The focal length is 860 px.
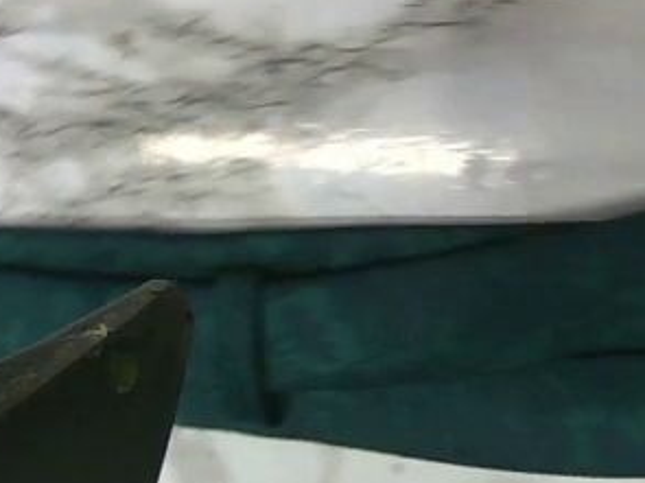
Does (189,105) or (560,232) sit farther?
(189,105)

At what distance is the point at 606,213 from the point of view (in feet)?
0.667

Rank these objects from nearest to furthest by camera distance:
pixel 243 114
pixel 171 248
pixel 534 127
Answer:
pixel 534 127 → pixel 243 114 → pixel 171 248

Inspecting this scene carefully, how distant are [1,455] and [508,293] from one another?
0.471ft

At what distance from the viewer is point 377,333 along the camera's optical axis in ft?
0.758

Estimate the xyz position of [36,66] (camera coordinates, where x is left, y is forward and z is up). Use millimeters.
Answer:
(77, 247, 48)

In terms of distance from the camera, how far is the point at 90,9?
233 mm

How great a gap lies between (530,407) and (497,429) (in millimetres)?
13

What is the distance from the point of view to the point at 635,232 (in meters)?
0.200

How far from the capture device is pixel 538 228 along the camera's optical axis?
21.1 centimetres

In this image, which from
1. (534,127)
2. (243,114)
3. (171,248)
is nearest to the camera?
(534,127)

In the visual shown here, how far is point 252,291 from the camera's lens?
9.55 inches

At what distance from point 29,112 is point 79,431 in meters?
0.160

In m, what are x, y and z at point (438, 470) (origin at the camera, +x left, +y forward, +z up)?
(-0.034, 0.254, -0.067)

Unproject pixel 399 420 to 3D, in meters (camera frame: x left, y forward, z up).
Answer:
(-0.022, 0.241, -0.050)

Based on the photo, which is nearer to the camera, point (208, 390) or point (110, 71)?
point (110, 71)

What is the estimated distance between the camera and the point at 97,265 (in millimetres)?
263

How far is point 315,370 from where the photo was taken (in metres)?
0.240

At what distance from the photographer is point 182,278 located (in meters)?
0.253

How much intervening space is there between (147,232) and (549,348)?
0.118 metres

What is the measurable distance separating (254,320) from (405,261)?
0.046 meters

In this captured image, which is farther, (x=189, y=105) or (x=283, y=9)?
(x=189, y=105)

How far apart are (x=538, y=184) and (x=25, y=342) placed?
0.524 ft
